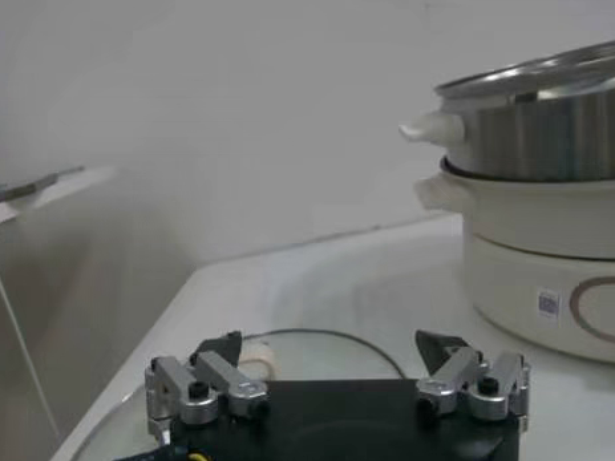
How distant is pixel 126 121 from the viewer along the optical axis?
722mm

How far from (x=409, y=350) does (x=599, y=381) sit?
15.0 cm

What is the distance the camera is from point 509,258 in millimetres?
352

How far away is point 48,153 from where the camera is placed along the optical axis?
744 millimetres

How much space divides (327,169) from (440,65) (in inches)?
9.27

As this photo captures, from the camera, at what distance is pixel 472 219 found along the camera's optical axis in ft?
1.25

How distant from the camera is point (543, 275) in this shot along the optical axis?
0.33 m

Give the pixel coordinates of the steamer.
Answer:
(595,122)

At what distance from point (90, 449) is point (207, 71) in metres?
0.55

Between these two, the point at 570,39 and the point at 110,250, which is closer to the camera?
the point at 570,39

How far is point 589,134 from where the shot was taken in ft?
0.89

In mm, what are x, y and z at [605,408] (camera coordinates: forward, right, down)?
(292, 202, 121)

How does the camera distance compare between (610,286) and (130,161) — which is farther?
(130,161)

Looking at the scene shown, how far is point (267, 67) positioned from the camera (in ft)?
2.25

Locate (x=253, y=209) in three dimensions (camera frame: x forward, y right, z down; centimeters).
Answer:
(75.6, -9.4, -3.7)

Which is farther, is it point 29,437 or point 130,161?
point 29,437

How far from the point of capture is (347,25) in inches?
26.10

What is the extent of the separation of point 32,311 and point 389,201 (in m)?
0.71
